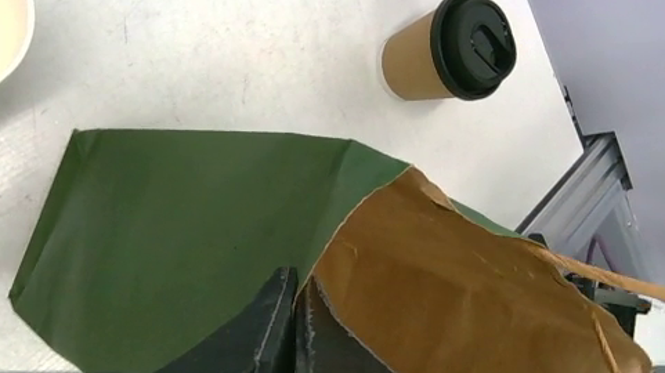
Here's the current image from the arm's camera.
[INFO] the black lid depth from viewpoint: 0.43 m
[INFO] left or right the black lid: Right
